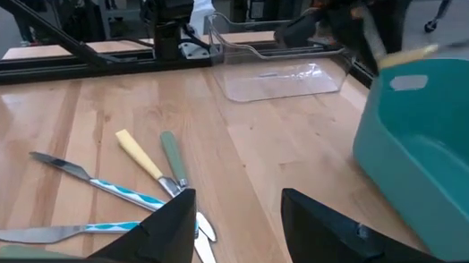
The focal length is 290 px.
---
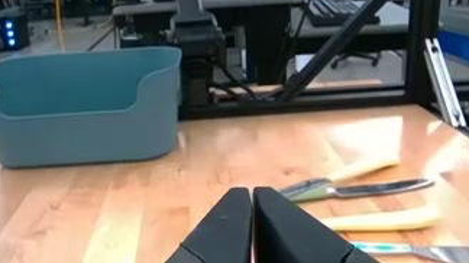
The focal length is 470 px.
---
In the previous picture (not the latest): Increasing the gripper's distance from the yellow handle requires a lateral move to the right.
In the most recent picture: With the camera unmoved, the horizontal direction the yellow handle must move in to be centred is left.
